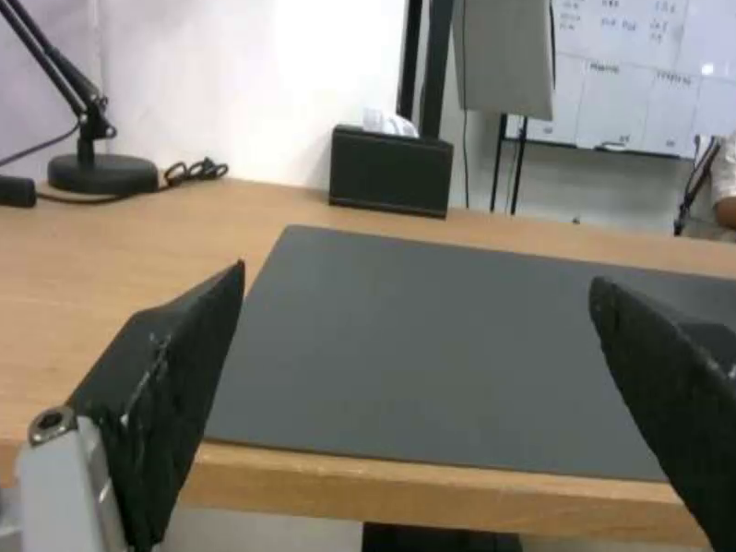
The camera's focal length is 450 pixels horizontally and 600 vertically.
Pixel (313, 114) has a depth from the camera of 86 centimetres.
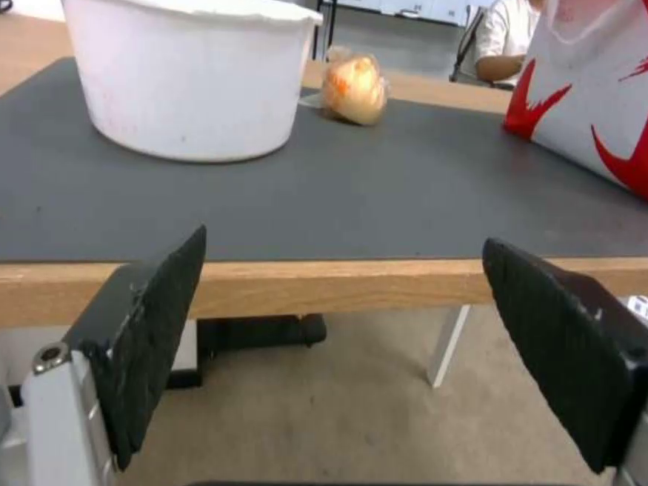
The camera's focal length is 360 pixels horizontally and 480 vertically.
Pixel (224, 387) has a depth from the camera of 112 centimetres.
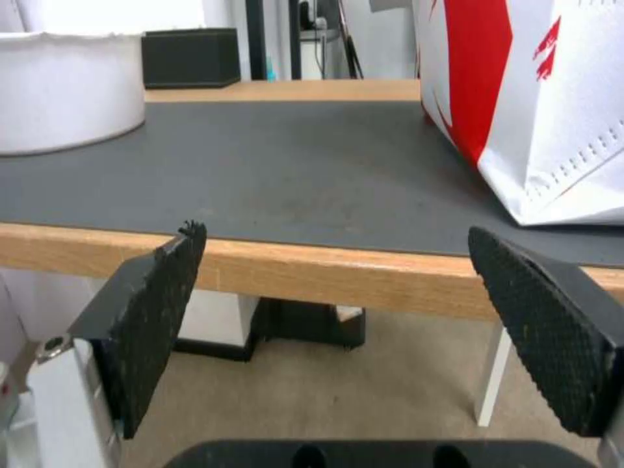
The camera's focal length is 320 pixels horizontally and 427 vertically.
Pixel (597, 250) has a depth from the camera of 19 centimetres.
